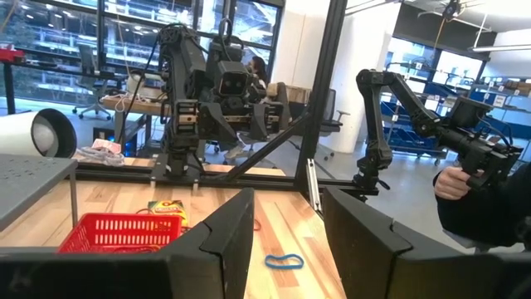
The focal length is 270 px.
Which way the blue clip moves to reach the red basket @ (105, 232), left or right in the image: left.
The vertical direction in the image that takes the gripper away from the blue clip is up.
